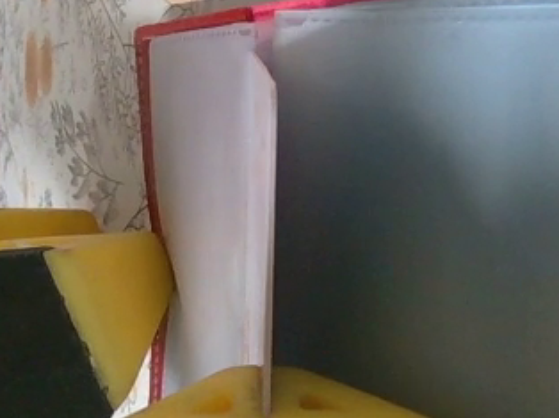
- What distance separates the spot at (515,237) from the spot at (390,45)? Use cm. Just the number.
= 3.0
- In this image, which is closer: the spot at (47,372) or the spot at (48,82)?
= spot at (47,372)
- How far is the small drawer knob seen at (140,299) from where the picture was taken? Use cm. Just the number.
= small drawer knob not found
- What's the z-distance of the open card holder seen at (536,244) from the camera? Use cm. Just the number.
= 7.2
